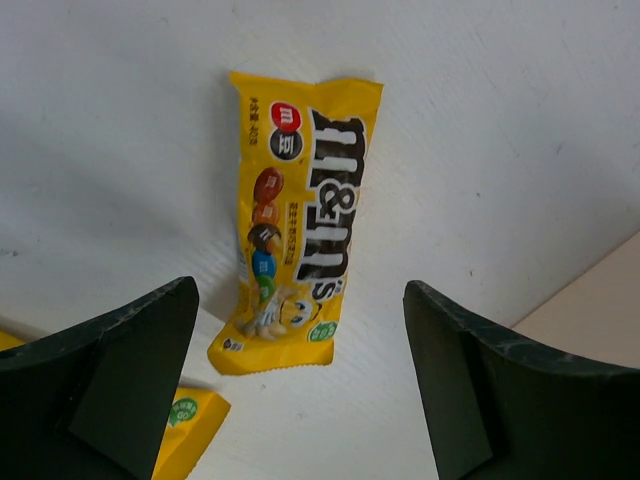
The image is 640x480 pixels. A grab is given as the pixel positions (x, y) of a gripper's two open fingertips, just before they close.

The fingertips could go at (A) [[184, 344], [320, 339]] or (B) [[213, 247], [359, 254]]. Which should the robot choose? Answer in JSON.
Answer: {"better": "B", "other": "finger_hits_object"}

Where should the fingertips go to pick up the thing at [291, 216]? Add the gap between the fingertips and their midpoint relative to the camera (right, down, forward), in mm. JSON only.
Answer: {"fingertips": [[206, 226], [363, 238]], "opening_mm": 74, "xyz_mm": [-10, -5, 178]}

